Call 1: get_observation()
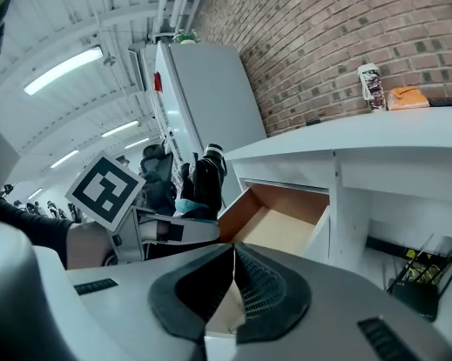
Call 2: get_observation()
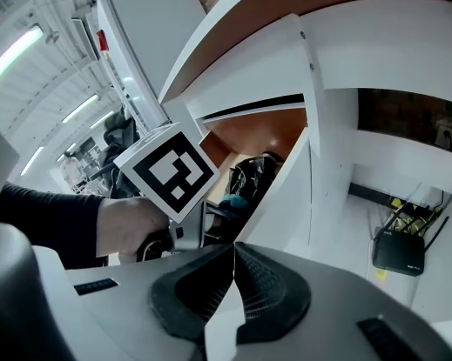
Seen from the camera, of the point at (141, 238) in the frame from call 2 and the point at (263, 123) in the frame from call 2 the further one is the point at (263, 123) in the frame from call 2.
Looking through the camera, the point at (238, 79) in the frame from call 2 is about 0.144 metres away.
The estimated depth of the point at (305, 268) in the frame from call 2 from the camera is 0.060 metres.
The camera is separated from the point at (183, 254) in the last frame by 0.083 metres.
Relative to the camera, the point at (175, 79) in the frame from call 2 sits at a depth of 0.154 metres.
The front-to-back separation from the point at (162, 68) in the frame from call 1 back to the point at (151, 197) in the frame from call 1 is 0.510 metres.
